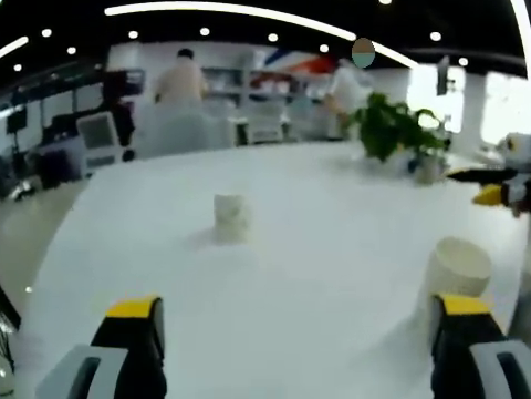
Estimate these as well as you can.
the white paper cup @ (233, 220) aperture needed (cm) = 5.9
